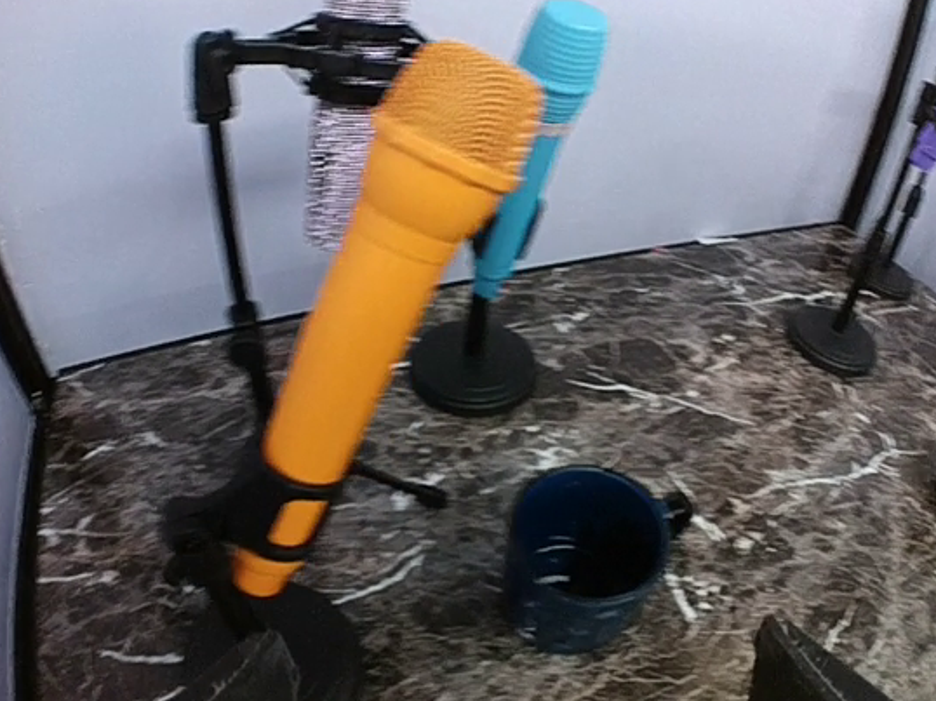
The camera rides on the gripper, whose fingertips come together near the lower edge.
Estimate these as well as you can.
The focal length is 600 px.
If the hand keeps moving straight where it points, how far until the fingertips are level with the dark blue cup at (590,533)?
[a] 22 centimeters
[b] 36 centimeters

a

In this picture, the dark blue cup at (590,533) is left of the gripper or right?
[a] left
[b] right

b

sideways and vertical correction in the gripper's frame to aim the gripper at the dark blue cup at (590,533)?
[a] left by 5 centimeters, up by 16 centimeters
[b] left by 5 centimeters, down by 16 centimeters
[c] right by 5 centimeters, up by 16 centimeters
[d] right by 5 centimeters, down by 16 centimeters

d

